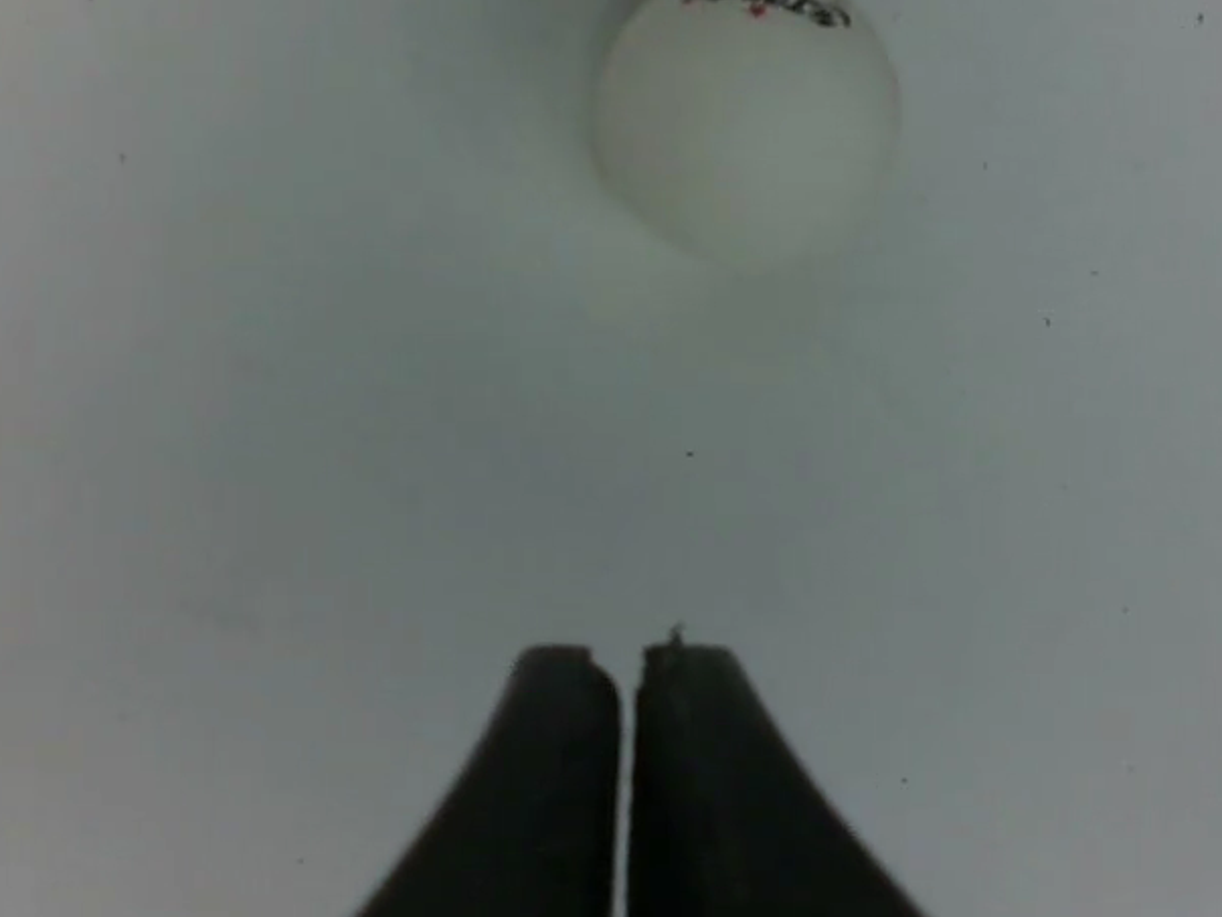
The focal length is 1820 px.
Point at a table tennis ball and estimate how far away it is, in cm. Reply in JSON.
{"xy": [751, 84], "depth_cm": 22.5}
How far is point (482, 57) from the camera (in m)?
0.250
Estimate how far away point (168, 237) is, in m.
0.232
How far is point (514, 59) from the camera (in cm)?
25.2
